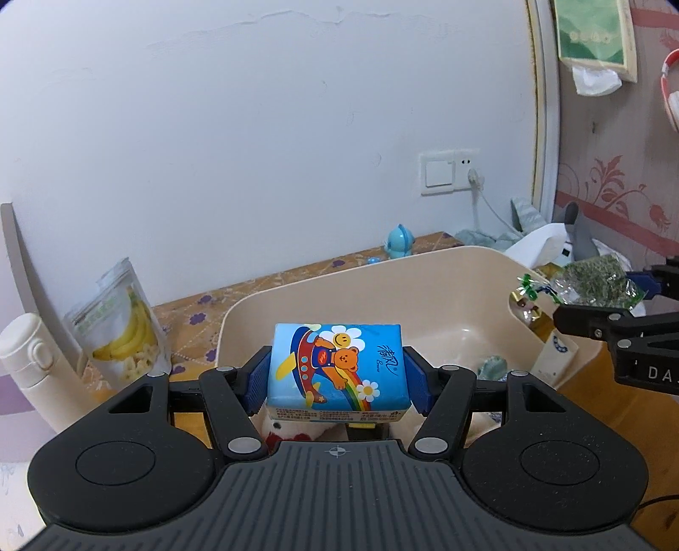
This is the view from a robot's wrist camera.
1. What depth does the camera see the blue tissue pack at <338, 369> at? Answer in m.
The depth is 0.131 m.
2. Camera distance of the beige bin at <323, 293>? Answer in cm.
Its depth is about 31.7 cm.
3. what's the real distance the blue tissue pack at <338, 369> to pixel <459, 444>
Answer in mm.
roughly 73 mm
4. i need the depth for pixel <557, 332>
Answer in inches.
It's 9.3 in away.
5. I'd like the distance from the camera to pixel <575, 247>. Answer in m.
Somewhere near 0.485 m.
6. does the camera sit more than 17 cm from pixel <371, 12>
yep
